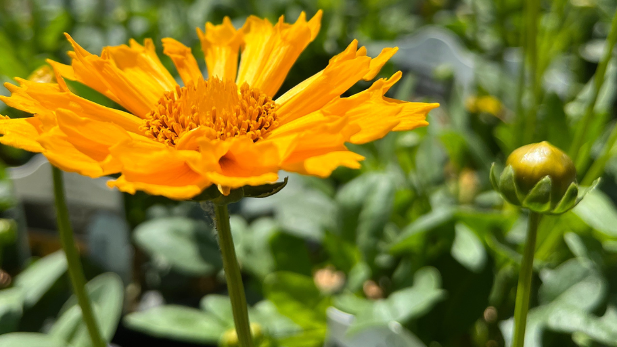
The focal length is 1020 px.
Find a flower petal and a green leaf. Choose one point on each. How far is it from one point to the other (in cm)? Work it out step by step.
Flower petal: at (331, 82), depth: about 14.0 cm
Green leaf: at (178, 323), depth: about 19.1 cm
Difference across the image: about 5.4 cm
Depth difference = 19.1 - 14.0 = 5.1 cm
Straight-line distance = sqrt(difference across the image^2 + depth difference^2) = sqrt(5.4^2 + 5.1^2) = 7.4 cm
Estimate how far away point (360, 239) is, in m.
0.20
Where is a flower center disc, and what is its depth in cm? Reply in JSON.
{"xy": [211, 111], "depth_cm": 14.4}
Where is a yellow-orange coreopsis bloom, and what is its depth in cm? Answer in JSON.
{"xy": [208, 109], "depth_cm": 14.4}
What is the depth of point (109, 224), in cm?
21.3
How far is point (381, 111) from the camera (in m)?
0.13
